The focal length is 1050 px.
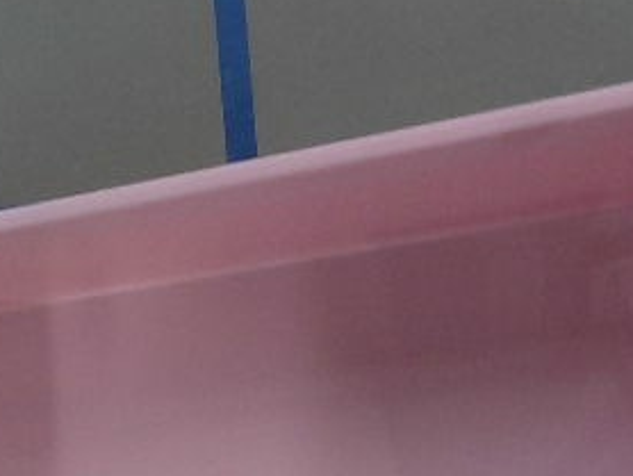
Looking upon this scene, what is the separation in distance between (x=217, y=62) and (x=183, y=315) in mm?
87

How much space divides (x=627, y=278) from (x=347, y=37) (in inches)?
4.89

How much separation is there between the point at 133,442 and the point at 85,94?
0.398ft

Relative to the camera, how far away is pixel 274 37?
14.41 inches

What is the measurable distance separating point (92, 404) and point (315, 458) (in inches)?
2.94

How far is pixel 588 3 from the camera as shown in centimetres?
33.3

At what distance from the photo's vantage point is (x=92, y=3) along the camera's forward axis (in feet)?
1.202

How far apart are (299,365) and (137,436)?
0.057 meters

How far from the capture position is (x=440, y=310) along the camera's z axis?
31.4 cm

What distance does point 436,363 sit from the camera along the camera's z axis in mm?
313

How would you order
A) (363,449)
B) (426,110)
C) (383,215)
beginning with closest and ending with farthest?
(383,215) < (363,449) < (426,110)

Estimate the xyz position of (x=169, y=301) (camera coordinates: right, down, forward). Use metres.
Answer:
(-0.047, 0.020, 0.334)

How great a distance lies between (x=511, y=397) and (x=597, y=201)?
0.203 ft

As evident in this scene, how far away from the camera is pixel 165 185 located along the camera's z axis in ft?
0.735

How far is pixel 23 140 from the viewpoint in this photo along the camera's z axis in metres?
0.367

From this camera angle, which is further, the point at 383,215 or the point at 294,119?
the point at 294,119

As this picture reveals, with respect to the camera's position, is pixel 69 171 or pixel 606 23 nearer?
pixel 606 23

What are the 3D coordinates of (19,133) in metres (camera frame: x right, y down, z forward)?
(-0.105, -0.037, 0.367)

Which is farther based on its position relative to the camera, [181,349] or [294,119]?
[294,119]

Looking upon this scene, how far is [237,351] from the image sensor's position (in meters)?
0.327

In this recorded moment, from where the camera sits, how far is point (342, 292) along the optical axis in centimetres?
32.2

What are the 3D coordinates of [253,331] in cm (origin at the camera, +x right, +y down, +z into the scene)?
(-1.9, 2.9, 32.6)

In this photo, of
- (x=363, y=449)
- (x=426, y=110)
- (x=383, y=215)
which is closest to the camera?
(x=383, y=215)
